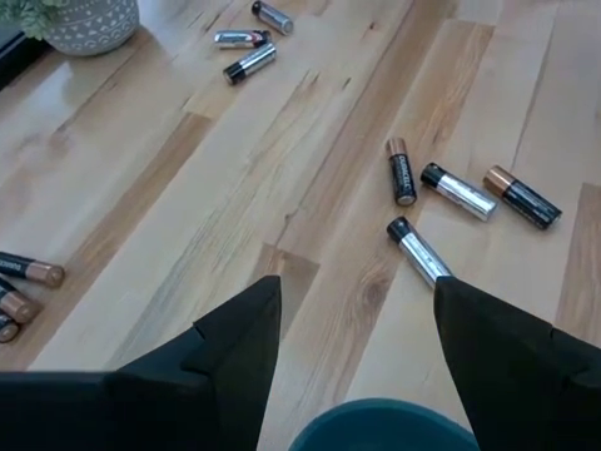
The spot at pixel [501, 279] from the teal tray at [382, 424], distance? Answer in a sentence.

In the real scene, the spot at pixel [501, 279] and the teal tray at [382, 424] are separated by 5.3 inches, point to point.

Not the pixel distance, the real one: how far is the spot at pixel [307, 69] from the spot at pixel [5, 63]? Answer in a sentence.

The estimated distance from the spot at pixel [5, 63] to the spot at pixel [307, 69] is 11.5 inches.

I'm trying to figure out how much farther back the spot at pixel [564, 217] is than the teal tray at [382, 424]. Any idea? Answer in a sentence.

Along the optical axis, the spot at pixel [564, 217] lies beyond the teal tray at [382, 424] by 4.2 inches.

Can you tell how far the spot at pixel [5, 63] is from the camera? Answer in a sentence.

From the lens, the spot at pixel [5, 63] is about 15.8 inches away.

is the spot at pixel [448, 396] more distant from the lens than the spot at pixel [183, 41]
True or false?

false

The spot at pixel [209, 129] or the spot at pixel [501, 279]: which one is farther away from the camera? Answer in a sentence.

As for the spot at pixel [209, 129] and the spot at pixel [501, 279], the farther away is the spot at pixel [209, 129].

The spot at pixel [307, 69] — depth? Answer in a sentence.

The z-distance from the camera to the spot at pixel [307, 69] is 13.8 inches.

